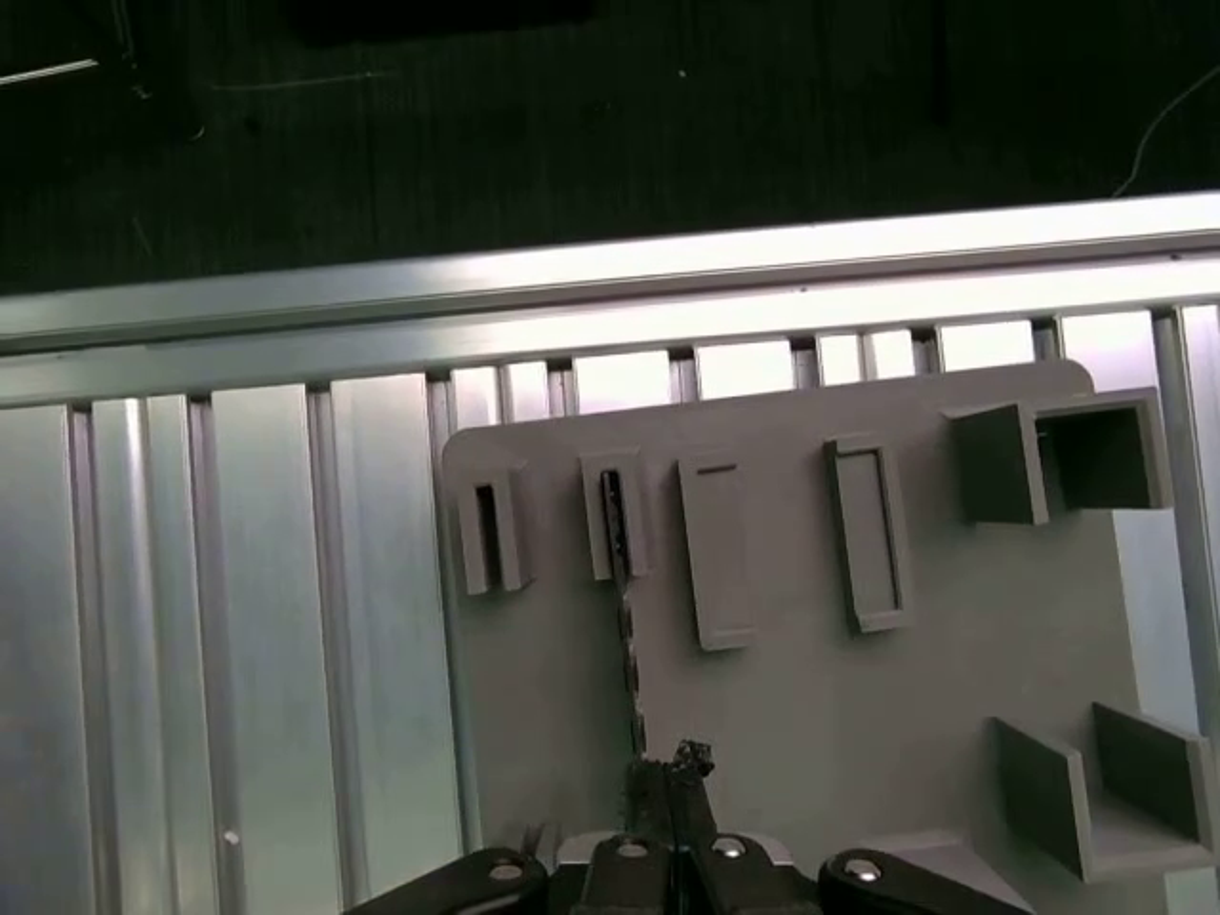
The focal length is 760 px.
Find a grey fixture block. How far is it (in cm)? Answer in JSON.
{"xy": [866, 494], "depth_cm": 22.8}
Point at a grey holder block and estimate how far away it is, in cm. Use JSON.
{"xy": [1133, 820], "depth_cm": 21.1}
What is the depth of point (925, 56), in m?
1.07
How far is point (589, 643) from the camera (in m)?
0.24
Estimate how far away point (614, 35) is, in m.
1.07
